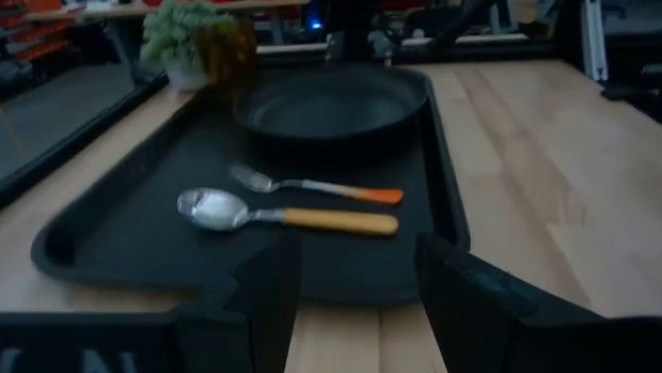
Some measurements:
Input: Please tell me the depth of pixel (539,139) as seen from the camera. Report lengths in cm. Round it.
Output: 40 cm.
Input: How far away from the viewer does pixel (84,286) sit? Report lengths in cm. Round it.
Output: 26 cm.
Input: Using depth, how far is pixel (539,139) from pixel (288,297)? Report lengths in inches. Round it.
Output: 16 in.
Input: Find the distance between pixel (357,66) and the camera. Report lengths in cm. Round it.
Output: 53 cm.
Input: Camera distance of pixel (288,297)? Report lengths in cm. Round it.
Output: 8 cm.
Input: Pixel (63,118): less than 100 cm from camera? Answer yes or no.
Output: No.
